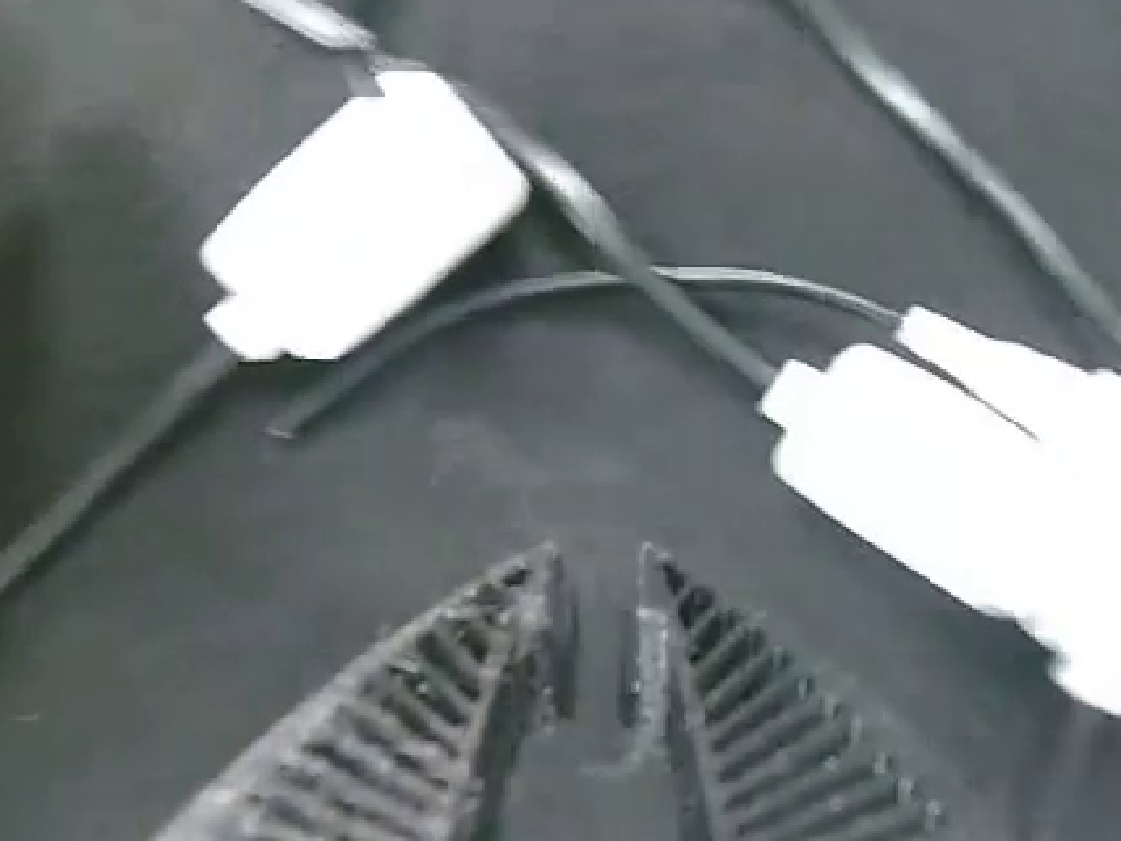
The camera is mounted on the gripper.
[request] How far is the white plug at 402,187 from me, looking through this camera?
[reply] That's 21.2 centimetres.
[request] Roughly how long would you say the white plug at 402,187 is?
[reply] 6.0 centimetres end to end.
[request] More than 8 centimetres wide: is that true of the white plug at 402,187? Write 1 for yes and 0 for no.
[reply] 0
